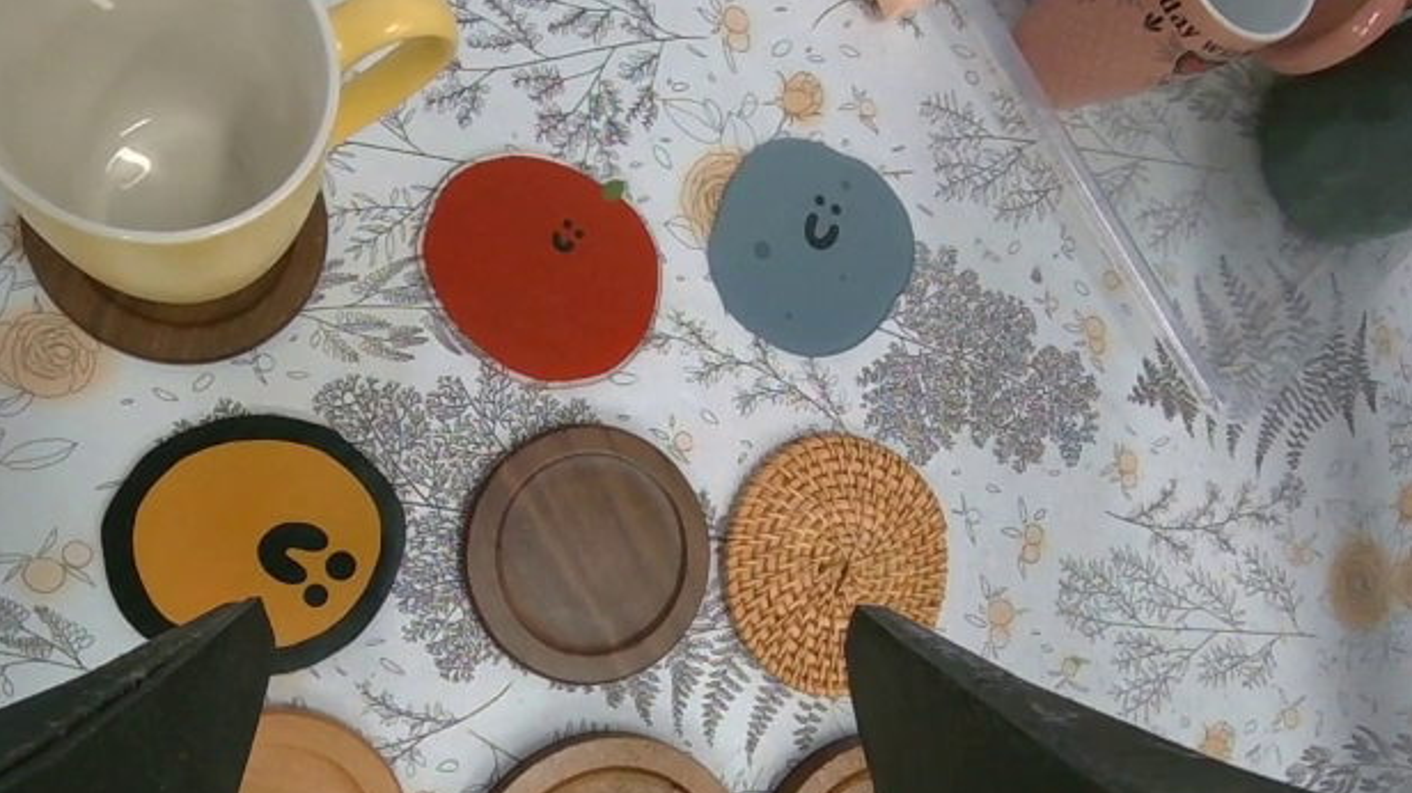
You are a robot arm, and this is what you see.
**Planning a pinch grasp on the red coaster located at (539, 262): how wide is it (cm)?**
9

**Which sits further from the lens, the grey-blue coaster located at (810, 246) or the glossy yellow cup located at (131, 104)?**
grey-blue coaster

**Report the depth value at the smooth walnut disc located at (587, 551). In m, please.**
0.34

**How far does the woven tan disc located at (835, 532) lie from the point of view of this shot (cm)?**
37

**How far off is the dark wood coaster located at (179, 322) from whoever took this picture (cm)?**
30

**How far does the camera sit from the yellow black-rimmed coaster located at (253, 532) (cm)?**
31

